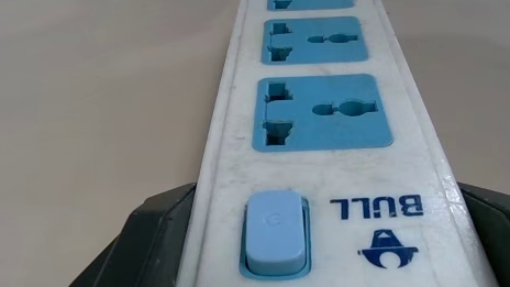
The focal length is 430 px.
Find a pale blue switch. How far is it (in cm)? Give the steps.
Pixel: (276, 242)
Opposite edges: (245, 233), (305, 233)
Size in the image = 305 - 245 = 60 px
Actual size ~ 1.1 cm
Depth = focal length * actual size / size in the image = 430 * 1.1 / 60 = 7.9 cm
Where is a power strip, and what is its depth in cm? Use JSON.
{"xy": [335, 282], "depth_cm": 7.1}
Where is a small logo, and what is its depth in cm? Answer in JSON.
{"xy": [384, 242], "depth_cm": 7.8}
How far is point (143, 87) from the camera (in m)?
0.186
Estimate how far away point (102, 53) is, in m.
0.211
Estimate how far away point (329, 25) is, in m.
0.151
